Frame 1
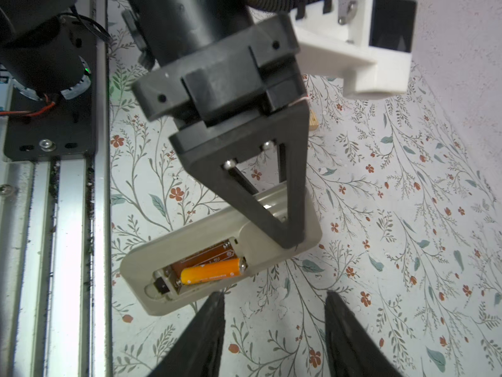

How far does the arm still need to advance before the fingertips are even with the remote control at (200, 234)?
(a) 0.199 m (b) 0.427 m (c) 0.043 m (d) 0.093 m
c

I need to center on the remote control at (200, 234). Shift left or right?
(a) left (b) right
a

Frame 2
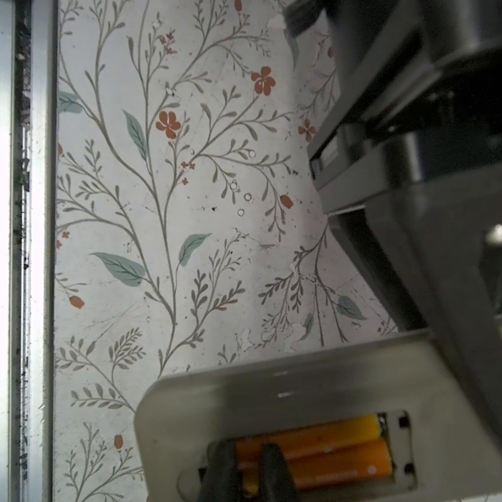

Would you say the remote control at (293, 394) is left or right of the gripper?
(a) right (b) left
a

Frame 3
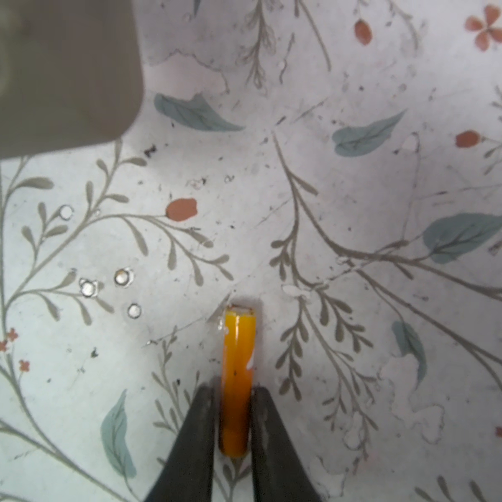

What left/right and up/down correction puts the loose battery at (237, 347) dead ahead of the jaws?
right by 0.003 m, up by 0.019 m

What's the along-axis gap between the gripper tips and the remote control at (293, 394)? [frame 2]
0.008 m

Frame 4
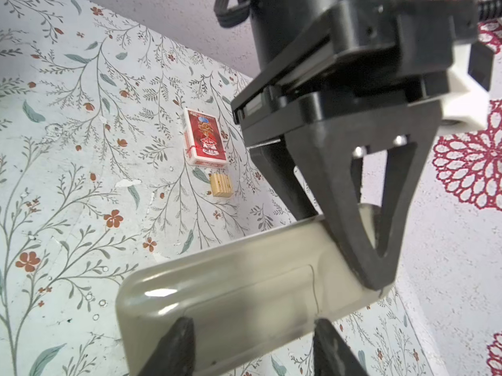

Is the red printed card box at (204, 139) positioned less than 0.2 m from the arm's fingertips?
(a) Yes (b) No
b

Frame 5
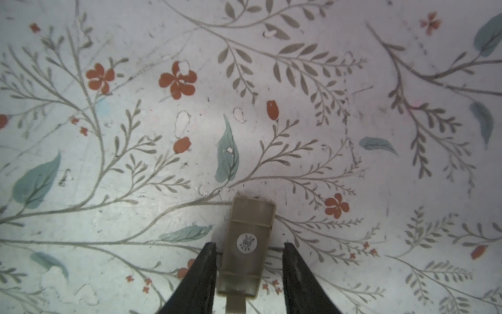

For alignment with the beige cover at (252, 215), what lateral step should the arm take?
right by 0.003 m

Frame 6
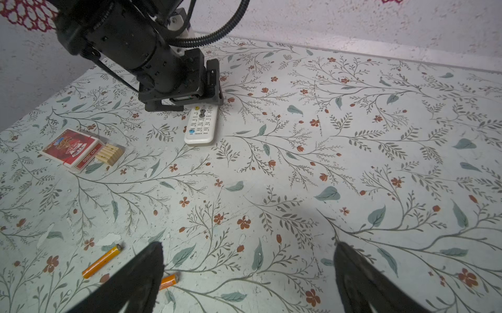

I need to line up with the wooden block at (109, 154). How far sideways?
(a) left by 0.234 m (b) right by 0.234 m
a

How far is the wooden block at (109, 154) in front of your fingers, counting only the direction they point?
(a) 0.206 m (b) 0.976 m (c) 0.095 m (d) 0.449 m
a

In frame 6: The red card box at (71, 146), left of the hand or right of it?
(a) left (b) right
a

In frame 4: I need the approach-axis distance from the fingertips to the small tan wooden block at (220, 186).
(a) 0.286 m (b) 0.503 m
a

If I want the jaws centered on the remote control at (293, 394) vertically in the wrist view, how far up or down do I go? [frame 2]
up by 0.015 m

